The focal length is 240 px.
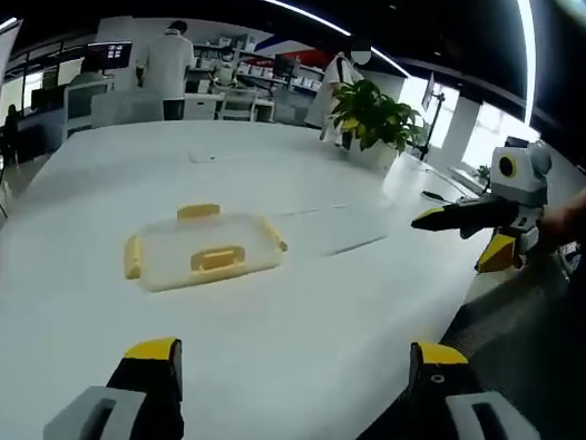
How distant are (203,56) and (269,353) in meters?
6.219

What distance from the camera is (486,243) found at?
1.896 feet

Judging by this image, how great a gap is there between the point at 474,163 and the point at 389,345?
5.929 m

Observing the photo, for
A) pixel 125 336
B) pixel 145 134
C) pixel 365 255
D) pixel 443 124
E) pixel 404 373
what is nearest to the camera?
pixel 125 336

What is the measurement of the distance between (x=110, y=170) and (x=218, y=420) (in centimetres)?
51.8

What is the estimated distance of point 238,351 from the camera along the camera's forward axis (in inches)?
7.03

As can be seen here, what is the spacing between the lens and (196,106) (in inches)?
102.39

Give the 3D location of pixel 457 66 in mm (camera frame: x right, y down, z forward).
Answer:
(3541, -3467, 3391)

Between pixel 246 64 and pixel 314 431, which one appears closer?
pixel 314 431

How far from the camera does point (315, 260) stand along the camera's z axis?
314 mm

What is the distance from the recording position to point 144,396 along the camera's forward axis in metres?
0.051

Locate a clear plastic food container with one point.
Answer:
[206, 251]

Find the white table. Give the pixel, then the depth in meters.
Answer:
(281, 304), 0.235 meters

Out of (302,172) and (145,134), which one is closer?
(302,172)

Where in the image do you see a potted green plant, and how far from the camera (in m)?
(374,116), 0.740 m

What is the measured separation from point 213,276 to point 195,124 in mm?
910

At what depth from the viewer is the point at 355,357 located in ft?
0.646

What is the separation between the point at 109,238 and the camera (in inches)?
9.58

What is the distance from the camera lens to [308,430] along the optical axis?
0.417ft

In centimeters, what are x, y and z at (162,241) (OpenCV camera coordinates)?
(-16.8, 2.5, 26.9)
